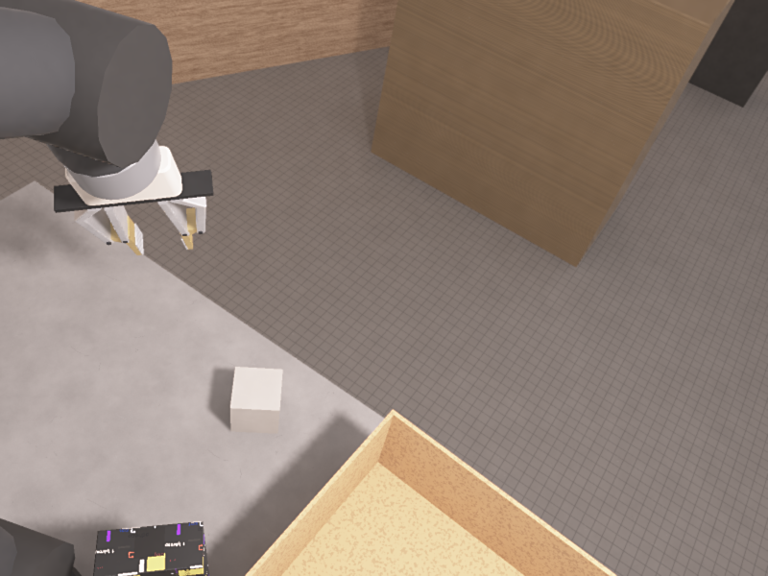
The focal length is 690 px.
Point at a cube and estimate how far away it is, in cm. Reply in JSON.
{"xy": [255, 400], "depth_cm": 81.1}
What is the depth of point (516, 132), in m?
2.22
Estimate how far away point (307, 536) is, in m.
0.74
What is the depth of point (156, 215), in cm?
226.3
